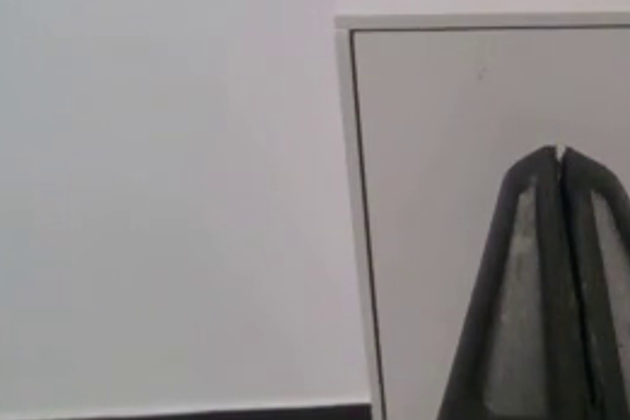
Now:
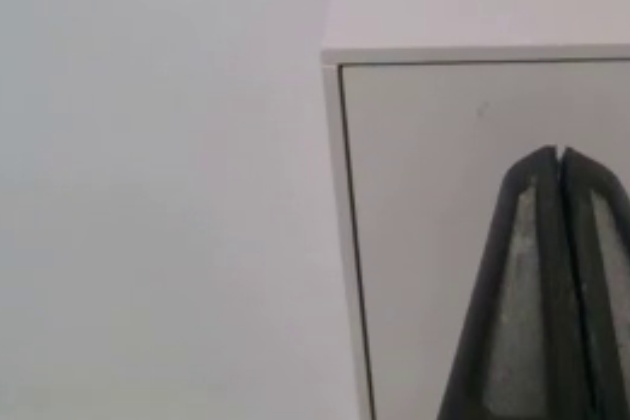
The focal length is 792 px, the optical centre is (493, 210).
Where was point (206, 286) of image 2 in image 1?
[220, 258]
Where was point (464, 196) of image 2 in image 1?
[466, 156]
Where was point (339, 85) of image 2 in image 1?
[350, 50]
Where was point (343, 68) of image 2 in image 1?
[355, 34]
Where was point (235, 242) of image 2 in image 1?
[248, 215]
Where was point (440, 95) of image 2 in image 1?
[444, 60]
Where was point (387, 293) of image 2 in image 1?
[395, 249]
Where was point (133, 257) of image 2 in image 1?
[151, 229]
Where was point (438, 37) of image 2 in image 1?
[442, 6]
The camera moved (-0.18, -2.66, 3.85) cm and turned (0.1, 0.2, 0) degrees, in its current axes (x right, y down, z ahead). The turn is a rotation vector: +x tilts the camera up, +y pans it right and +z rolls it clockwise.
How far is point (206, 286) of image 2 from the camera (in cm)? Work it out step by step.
In image 1: (220, 258)
Lens distortion: small
Corrected for the turn = (220, 258) rotated by (-0.1, -0.2, 0) degrees = (217, 259)
Shift in y = 259 - 286 = -27 px
Pixels from centre = 259 - 210 = 49 px
Depth = (focal length * move down - pixels from centre * move ahead) / shift = (792 * (-2.66) - 49 * 3.85) / (-27) = (-2106.72 - 188.65) / (-27) = -2295.37 / (-27) = 85.0 cm
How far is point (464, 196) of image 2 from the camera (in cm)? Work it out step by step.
In image 1: (466, 156)
Lens distortion: small
Corrected for the turn = (466, 156) rotated by (-0.1, -0.2, 0) degrees = (463, 157)
Shift in y = 157 - 196 = -39 px
Pixels from centre = 157 - 210 = -53 px
Depth = (focal length * move down - pixels from centre * move ahead) / shift = (792 * (-2.66) - (-53) * 3.85) / (-39) = (-2106.72 - (-204.05)) / (-39) = -1902.67 / (-39) = 48.8 cm
